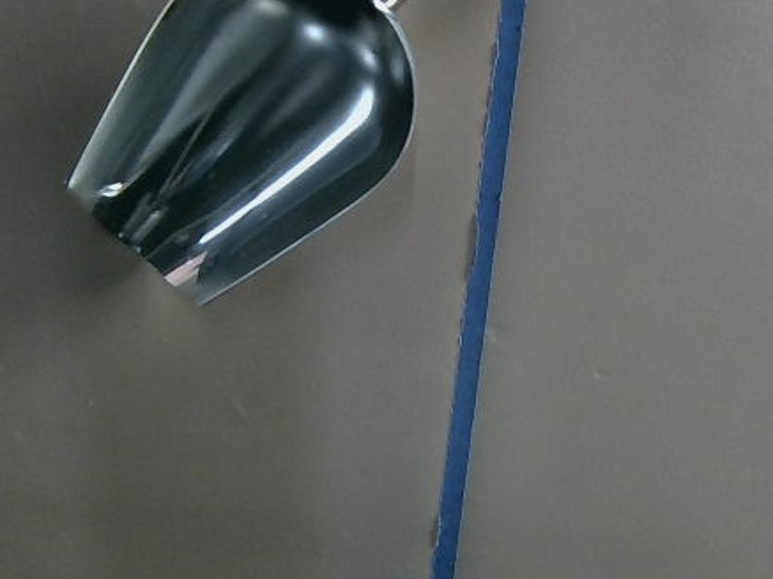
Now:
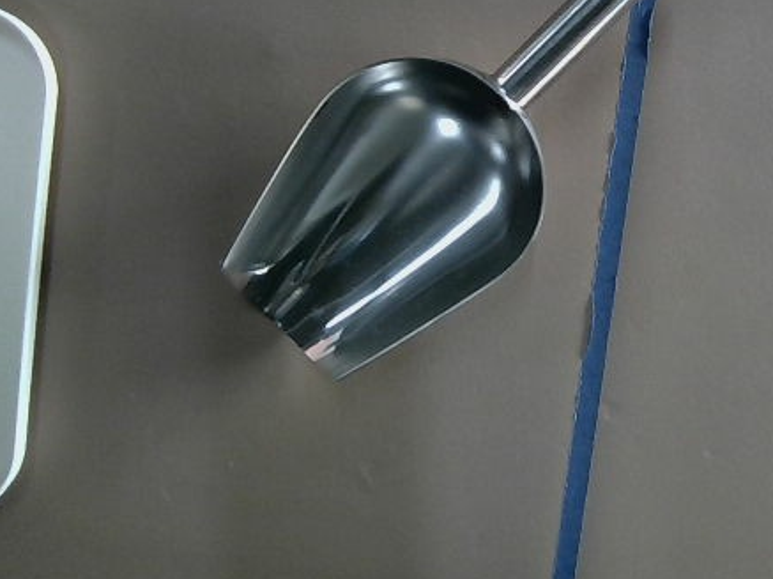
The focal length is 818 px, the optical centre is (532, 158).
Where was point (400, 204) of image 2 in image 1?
[263, 117]
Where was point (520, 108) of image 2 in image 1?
[388, 9]
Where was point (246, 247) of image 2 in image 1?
[93, 166]
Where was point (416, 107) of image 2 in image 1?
[276, 10]
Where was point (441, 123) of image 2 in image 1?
[304, 28]
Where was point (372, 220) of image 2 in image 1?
[233, 134]
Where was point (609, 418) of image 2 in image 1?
[495, 341]
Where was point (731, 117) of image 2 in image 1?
[617, 27]
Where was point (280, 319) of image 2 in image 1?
[138, 244]
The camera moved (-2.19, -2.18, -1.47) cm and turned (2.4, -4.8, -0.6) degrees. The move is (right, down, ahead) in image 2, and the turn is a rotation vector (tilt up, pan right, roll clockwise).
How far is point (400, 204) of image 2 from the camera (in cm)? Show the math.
In image 1: (263, 117)
Lens distortion: small
Corrected for the turn = (263, 117) rotated by (-2.4, 4.8, 0.6) degrees = (338, 149)
Shift in x = 338 − 400 = -62 px
Pixels from centre = 338 − 532 = -194 px
Depth = (focal length × move right − pixels from centre × move ahead) ÷ shift = (818 × (-2.19) − (-194) × (-1.47)) ÷ (-62) = (-1791.42 − 285.18) ÷ (-62) = -2076.6 ÷ (-62) = 33.5 cm
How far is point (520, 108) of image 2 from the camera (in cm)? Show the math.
In image 1: (388, 9)
Lens distortion: small
Corrected for the turn = (388, 9) rotated by (-2.4, 4.8, 0.6) degrees = (460, 44)
Shift in y = 44 − 108 = -64 px
Pixels from centre = 44 − 158 = -114 px
Depth = (focal length × move down − pixels from centre × move ahead) ÷ shift = (818 × (-2.18) − (-114) × (-1.47)) ÷ (-64) = (-1783.24 − 167.58) ÷ (-64) = -1950.82 ÷ (-64) = 30.5 cm
